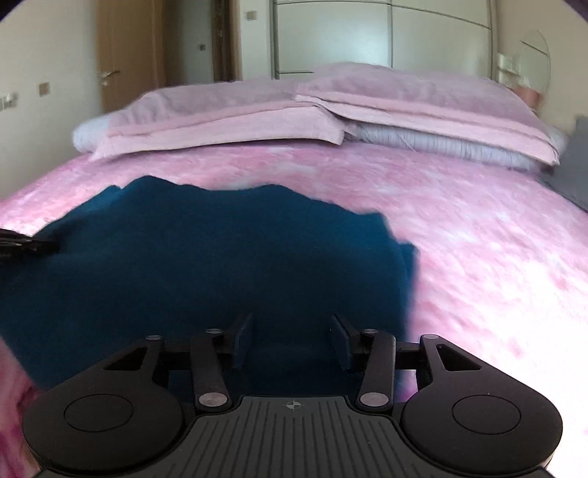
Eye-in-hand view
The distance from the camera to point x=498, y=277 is 0.214 m.
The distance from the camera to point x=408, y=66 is 1.398 m.
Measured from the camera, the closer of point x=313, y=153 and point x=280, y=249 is point x=280, y=249.
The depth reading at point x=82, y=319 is 0.133 m.
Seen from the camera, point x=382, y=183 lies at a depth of 0.409 m.
